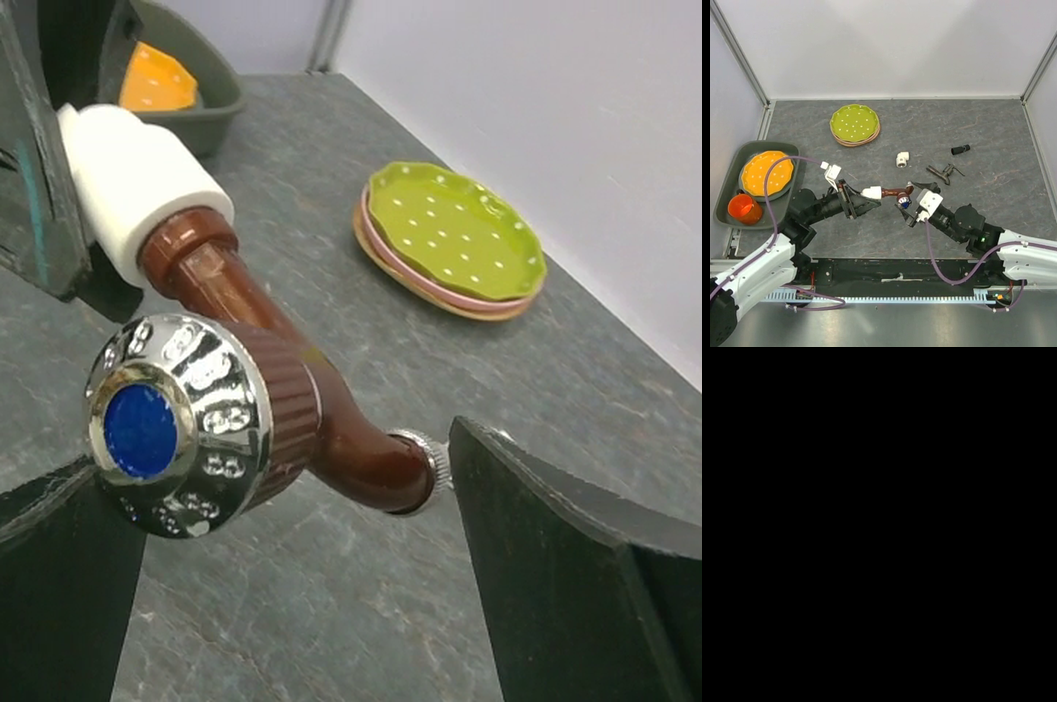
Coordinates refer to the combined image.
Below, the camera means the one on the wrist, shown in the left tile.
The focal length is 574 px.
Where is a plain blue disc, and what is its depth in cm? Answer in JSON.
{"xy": [142, 424], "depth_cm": 9.7}
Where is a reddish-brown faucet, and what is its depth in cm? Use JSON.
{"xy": [289, 397], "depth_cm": 10.6}
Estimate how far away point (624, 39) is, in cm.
58.3
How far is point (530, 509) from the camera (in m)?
0.095
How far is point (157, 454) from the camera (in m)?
0.096
